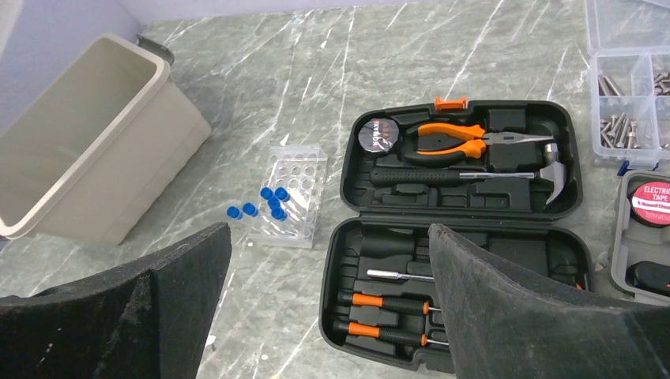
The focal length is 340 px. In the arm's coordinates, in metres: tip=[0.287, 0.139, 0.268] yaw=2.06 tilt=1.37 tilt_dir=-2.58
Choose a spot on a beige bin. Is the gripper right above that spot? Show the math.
Beige bin: at (105, 137)
Where the gripper would land: (410, 308)
Offset right in the picture ~ -0.335 m
Offset up in the picture ~ 0.194 m
Picture right, in the arm's axes = (cos(yaw), sin(yaw)) = (cos(2.06), sin(2.06)) = (-0.470, 0.883)
Picture up, in the arm's axes = (-sin(yaw), cos(yaw)) = (-0.883, -0.470)
Move = offset right * picture right + offset up * picture up = -0.335 * (-0.470, 0.883) + 0.194 * (-0.883, -0.470) = (-0.014, -0.387) m
New position = tip + move = (0.287, 0.139) + (-0.014, -0.387) = (0.273, -0.248) m
Distance to move = sqrt((-0.014)**2 + (-0.387)**2) = 0.387 m
Lined up (within 0.02 m)? 0.387 >= 0.02, so no
